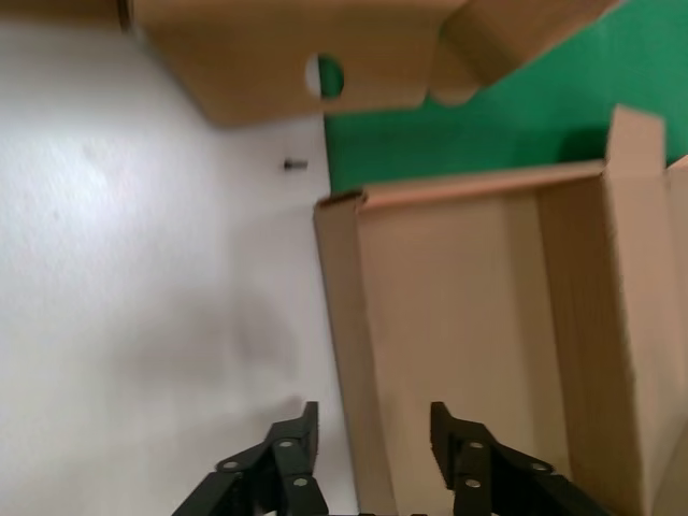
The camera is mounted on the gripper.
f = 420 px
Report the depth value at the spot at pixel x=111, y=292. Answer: 18.8 centimeters
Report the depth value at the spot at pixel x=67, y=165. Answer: 18.1 centimeters
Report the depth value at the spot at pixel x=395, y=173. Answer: 25.8 centimeters
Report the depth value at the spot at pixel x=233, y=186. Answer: 21.7 centimeters
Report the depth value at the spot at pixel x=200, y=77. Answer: 20.3 centimeters
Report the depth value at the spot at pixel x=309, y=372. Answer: 23.6 centimeters
